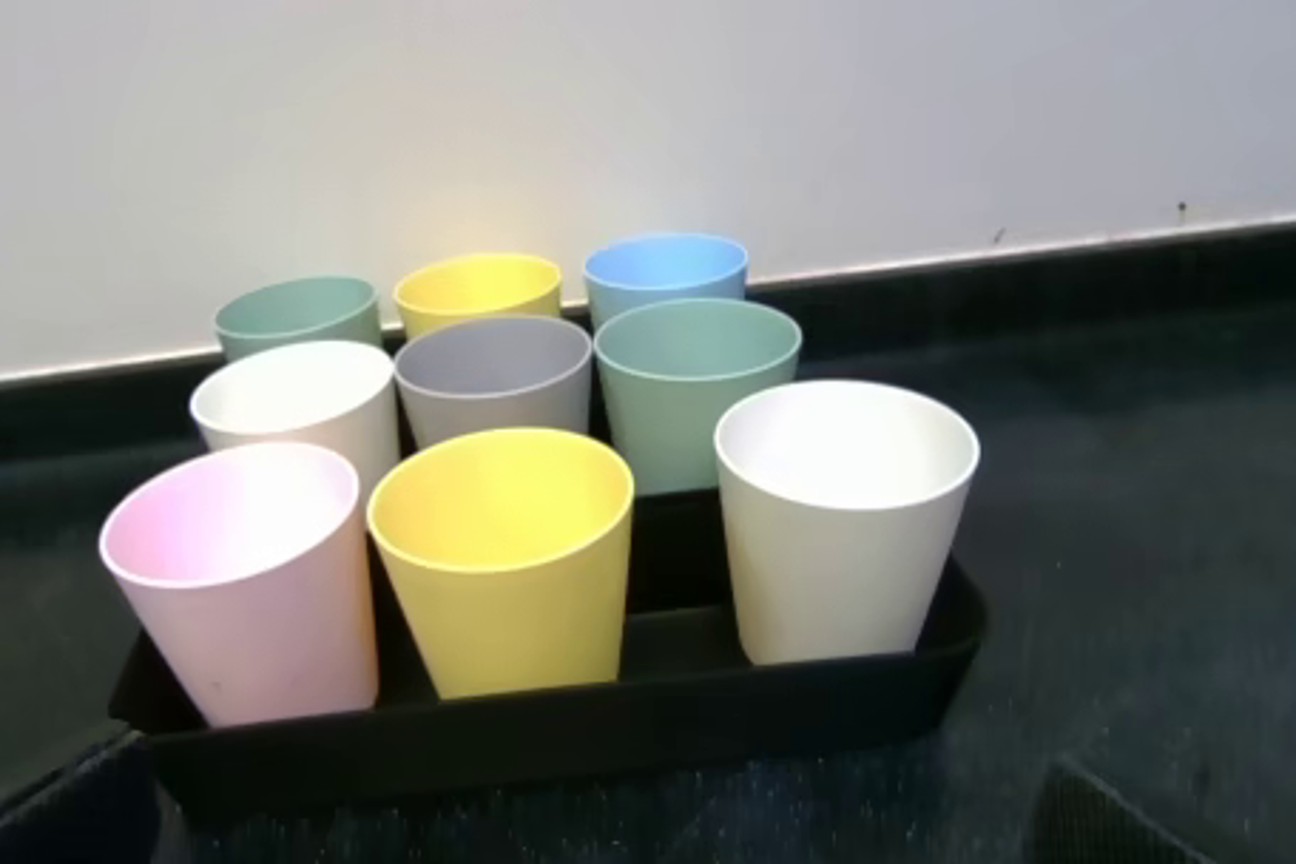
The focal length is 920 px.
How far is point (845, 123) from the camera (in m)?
0.459
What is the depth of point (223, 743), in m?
0.259
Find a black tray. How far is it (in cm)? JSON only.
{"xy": [692, 709], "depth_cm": 26.6}
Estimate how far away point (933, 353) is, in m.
0.506
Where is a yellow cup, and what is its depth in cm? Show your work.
Pixel: (501, 507)
Opposite edges: (492, 430), (521, 690)
Apparent size = √((521 - 492)² + (690 - 430)²) = 262 px
Physical size ≈ 8.3 cm
Depth = focal length × physical size / apparent size = 920 × 8.3 / 262 = 29.1 cm
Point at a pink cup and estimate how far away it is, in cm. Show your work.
Pixel: (237, 535)
Opposite edges: (221, 453), (255, 721)
Apparent size = √((255 - 221)² + (721 - 453)²) = 270 px
Physical size ≈ 8.7 cm
Depth = focal length × physical size / apparent size = 920 × 8.7 / 270 = 29.6 cm
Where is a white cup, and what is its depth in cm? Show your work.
Pixel: (851, 456)
Opposite edges: (841, 381), (865, 653)
Apparent size = √((865 - 841)² + (653 - 381)²) = 273 px
Physical size ≈ 8.5 cm
Depth = focal length × physical size / apparent size = 920 × 8.5 / 273 = 28.6 cm
